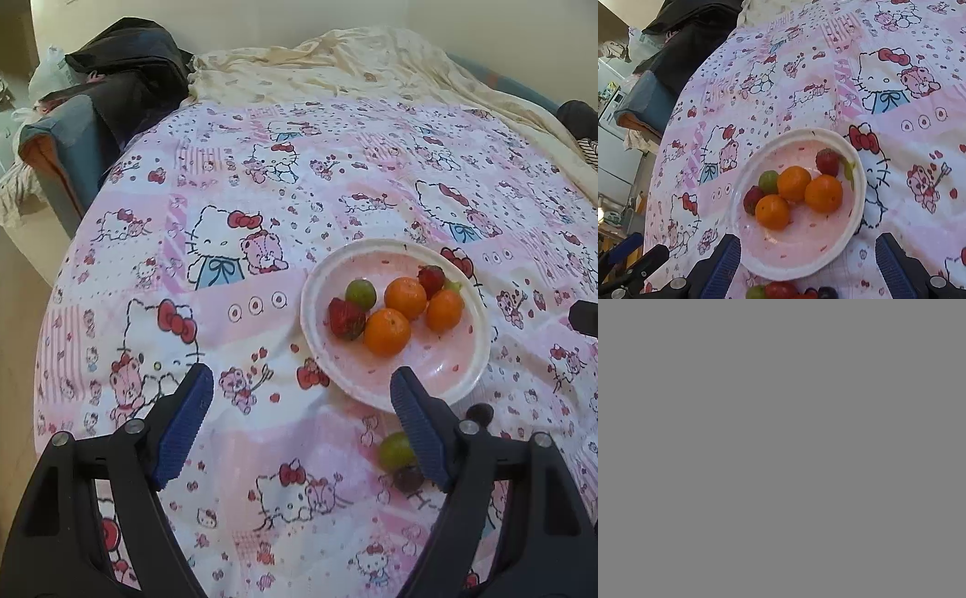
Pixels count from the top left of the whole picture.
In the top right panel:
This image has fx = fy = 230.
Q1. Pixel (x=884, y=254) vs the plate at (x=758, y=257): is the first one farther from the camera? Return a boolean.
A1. false

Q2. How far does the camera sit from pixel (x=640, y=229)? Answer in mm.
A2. 1344 mm

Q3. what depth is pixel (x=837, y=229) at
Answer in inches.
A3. 9.2 in

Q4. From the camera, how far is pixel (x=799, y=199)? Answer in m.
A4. 0.267 m

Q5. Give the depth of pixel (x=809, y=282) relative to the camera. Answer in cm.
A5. 21.9 cm

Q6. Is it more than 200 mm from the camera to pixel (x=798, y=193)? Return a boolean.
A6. true

